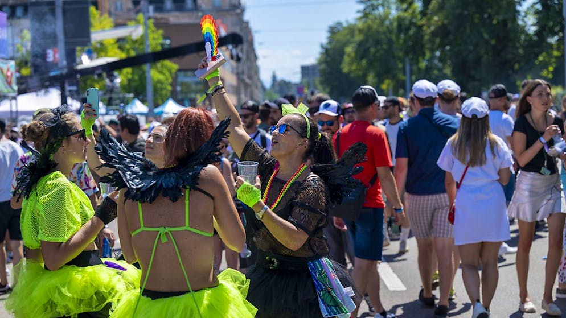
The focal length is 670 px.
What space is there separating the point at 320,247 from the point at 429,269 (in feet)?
9.96

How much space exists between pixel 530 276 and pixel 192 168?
19.1ft

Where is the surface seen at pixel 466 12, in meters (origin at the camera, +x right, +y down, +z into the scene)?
(8.76, -7.03, 32.28)

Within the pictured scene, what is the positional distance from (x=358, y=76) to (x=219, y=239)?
61885 millimetres

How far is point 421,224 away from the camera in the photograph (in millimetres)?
6500

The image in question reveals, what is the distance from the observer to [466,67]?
110 feet

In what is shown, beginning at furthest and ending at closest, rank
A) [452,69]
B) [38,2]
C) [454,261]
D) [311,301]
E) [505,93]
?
1. [452,69]
2. [38,2]
3. [505,93]
4. [454,261]
5. [311,301]

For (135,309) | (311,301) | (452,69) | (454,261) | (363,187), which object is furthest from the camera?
(452,69)

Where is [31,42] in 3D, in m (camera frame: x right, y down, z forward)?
(-9.24, -4.27, 24.80)

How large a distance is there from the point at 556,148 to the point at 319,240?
306 centimetres

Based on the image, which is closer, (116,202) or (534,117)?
(116,202)

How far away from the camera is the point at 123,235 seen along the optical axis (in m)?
3.34

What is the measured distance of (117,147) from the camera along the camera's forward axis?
11.3 ft

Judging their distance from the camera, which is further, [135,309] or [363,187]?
[363,187]

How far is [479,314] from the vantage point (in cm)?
550

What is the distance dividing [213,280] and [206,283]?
6cm

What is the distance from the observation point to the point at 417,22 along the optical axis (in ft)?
119

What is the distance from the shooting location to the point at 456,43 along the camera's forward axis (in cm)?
3303

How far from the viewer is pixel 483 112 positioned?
5750mm

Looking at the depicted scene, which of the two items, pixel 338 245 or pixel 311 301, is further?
pixel 338 245

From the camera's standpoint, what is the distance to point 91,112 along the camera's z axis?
173 inches

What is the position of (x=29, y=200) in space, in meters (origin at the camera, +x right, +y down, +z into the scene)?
(-1.47, 0.24, 3.93)

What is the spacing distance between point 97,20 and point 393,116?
119 ft
